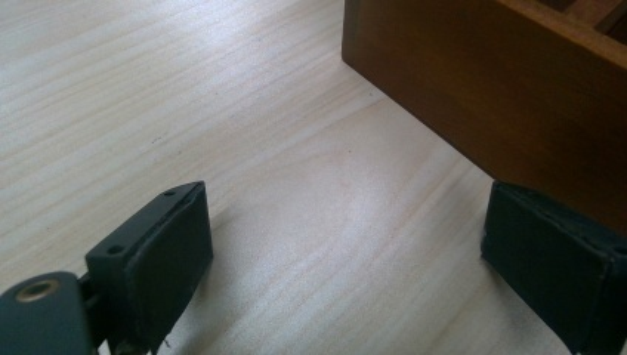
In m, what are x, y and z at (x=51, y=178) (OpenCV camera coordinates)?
(-0.100, 0.000, 0.121)

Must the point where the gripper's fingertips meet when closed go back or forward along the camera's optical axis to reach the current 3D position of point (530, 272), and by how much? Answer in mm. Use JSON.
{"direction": "back", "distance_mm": 35}

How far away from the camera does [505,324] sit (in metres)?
0.105

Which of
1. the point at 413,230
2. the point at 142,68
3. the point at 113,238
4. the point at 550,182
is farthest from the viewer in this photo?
the point at 142,68

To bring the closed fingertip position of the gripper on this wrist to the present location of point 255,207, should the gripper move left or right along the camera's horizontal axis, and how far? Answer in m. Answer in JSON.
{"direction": "left", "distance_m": 0.032}

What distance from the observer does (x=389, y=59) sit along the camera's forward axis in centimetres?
13.3

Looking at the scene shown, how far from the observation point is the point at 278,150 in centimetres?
13.2

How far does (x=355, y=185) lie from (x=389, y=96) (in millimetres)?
47

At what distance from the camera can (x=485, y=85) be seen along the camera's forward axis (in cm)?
10.9

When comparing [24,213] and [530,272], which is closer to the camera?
[530,272]

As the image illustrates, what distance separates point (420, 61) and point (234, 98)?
7.9 centimetres

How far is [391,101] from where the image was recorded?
0.476ft

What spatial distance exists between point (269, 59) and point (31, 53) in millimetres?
110

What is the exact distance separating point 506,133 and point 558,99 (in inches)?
0.83

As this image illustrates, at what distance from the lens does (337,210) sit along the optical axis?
12.2 cm

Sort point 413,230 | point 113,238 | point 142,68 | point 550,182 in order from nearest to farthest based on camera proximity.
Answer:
1. point 113,238
2. point 550,182
3. point 413,230
4. point 142,68

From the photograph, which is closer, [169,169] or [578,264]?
[578,264]

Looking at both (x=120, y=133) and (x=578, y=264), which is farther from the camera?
(x=120, y=133)

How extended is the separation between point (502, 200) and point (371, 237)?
4.6cm

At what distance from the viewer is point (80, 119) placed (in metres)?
0.133

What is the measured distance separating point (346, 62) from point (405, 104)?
0.117 feet

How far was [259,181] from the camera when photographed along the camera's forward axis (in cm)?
12.6

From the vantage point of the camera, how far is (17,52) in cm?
14.8

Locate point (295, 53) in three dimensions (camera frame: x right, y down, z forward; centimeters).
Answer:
(-0.9, -6.0, 15.4)

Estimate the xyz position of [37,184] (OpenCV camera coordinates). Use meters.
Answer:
(-0.104, 0.002, 0.119)

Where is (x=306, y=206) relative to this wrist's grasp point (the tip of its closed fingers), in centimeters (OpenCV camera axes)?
(-1.2, 0.3, 0.9)

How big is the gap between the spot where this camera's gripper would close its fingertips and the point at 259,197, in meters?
0.032
